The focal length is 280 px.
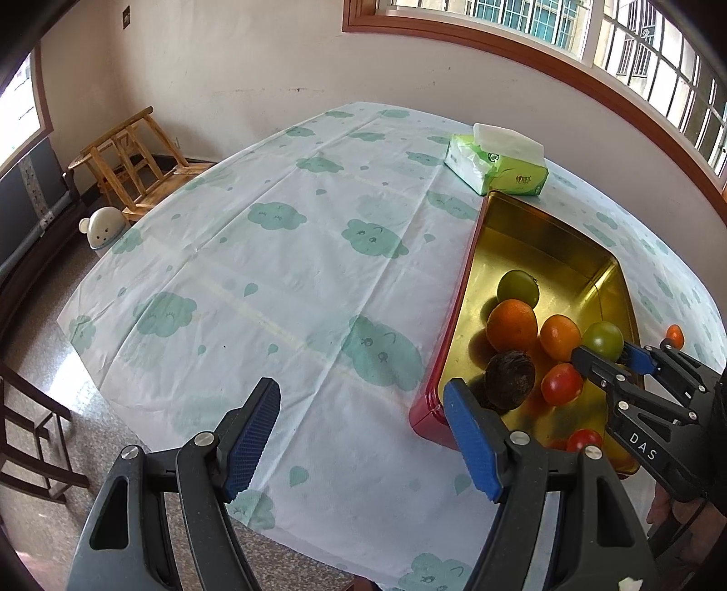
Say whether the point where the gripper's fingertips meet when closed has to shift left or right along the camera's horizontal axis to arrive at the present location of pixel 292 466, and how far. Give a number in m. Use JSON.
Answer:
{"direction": "left", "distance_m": 0.041}

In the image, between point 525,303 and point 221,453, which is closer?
point 221,453

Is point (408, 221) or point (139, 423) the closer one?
point (139, 423)

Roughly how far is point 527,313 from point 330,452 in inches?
6.35

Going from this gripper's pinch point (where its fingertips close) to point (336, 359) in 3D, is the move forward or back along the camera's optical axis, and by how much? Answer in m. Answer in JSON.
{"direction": "forward", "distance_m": 0.056}

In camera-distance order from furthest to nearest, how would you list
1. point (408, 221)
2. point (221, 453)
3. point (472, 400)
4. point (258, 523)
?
point (408, 221) → point (258, 523) → point (472, 400) → point (221, 453)

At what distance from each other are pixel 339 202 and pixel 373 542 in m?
0.303

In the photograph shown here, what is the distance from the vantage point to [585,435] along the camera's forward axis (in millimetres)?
131

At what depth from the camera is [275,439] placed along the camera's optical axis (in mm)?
153

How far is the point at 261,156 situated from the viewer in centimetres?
35.8

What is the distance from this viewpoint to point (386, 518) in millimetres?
129

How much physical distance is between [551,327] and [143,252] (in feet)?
1.315

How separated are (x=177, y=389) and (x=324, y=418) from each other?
4.27 inches

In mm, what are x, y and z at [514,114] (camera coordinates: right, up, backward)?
(446, 568, -581)

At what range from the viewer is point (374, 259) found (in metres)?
0.242

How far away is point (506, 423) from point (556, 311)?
131 mm

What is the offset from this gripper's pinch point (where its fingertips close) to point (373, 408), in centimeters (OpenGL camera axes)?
(0.7, -2.8, -3.9)

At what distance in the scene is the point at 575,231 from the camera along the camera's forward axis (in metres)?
0.225

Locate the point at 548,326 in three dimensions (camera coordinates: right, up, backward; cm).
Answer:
(14.8, -1.3, -18.6)

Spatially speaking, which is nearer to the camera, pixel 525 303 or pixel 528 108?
pixel 525 303

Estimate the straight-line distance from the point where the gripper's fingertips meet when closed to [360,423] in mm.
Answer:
49

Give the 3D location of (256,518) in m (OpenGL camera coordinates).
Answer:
(-0.062, -0.124, -0.123)

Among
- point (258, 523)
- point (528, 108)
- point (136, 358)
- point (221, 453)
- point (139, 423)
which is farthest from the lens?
point (528, 108)

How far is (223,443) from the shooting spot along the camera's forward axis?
0.068 metres

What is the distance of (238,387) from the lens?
0.169 meters

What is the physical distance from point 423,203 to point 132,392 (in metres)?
0.340

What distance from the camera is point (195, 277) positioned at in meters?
0.220
